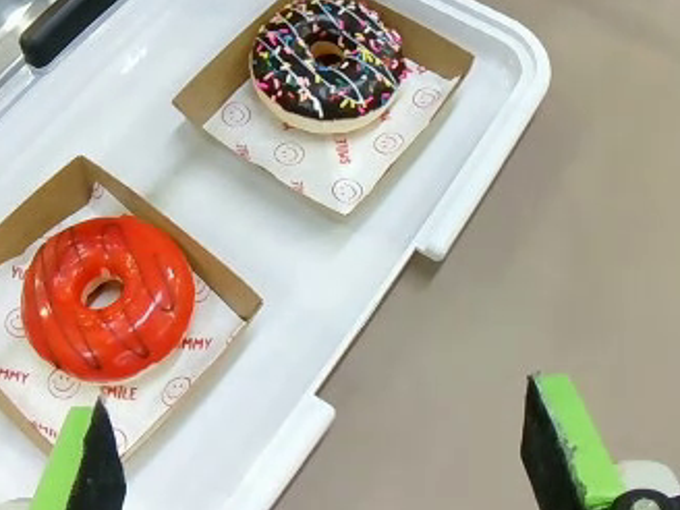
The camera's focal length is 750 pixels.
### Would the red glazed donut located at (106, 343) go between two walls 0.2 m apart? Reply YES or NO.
YES

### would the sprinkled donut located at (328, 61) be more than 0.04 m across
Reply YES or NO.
YES

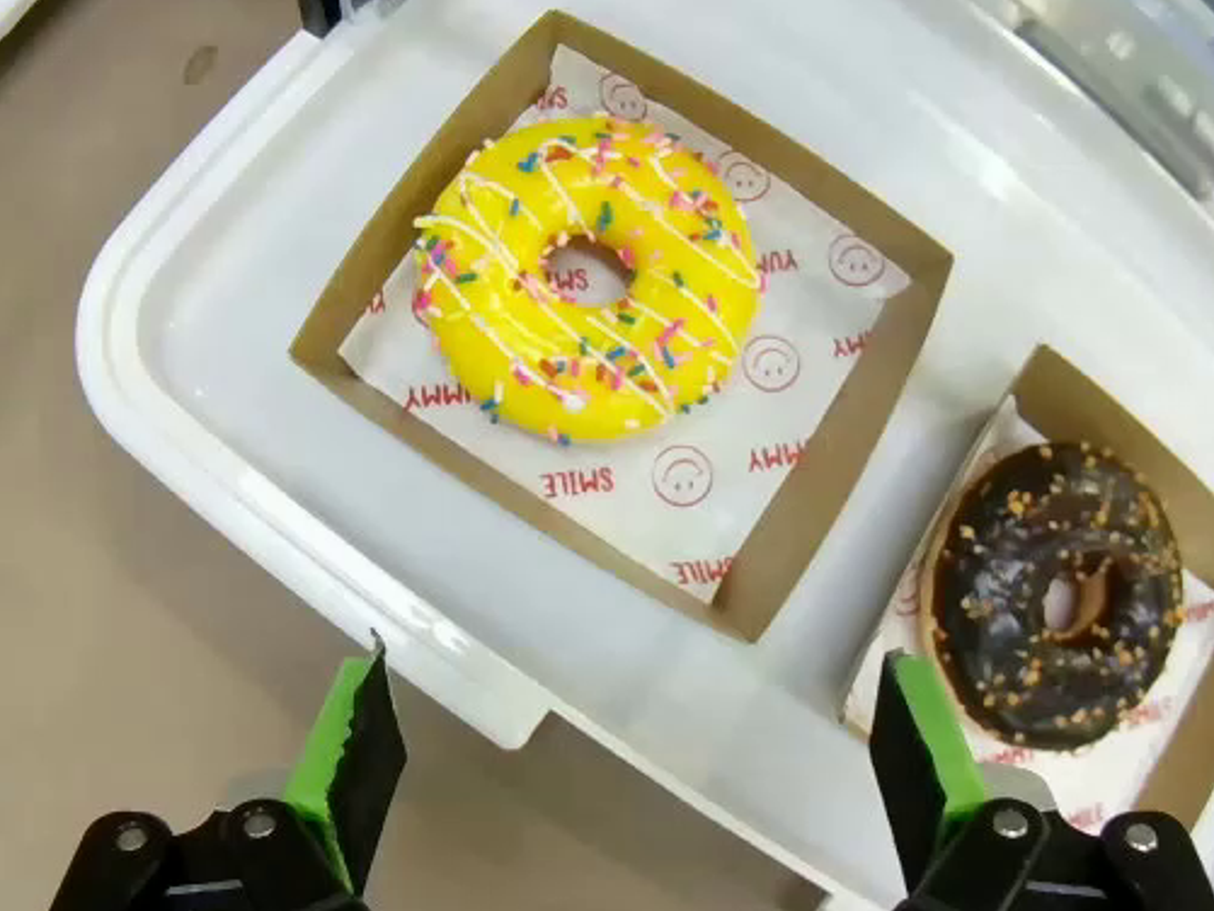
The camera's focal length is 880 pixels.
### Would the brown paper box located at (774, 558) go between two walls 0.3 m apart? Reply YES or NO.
YES

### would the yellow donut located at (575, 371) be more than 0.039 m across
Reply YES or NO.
YES

